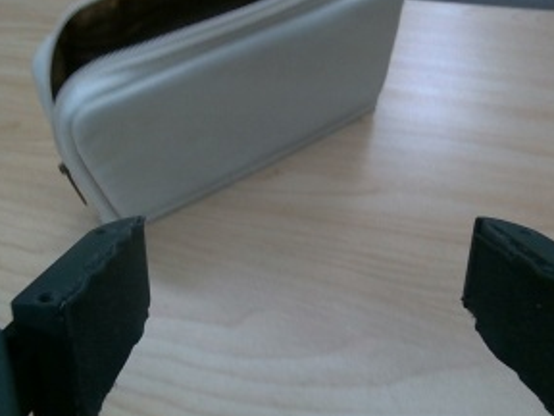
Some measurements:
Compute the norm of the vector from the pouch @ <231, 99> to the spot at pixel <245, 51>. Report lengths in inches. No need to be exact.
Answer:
1 in
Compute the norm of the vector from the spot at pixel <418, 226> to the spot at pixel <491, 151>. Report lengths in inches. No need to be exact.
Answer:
3 in
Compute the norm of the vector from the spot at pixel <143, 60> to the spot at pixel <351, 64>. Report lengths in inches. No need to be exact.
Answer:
5 in
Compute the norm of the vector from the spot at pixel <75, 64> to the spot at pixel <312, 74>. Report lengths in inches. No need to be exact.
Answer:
5 in
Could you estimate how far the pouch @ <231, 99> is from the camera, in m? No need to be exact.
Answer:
0.23 m
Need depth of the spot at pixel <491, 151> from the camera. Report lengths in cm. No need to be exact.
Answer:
28 cm
